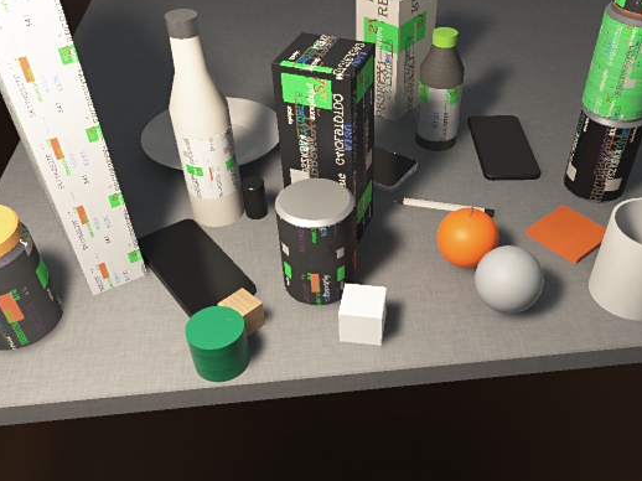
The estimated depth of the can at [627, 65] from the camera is 63.9 centimetres.
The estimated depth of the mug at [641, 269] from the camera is 56.8 centimetres.
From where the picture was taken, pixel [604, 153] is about 70.6 centimetres away.
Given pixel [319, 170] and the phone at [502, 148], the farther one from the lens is the phone at [502, 148].
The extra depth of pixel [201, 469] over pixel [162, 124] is 32.1 centimetres.
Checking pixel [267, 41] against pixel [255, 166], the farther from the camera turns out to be pixel [267, 41].
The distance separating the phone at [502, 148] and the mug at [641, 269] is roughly 31.3 centimetres.
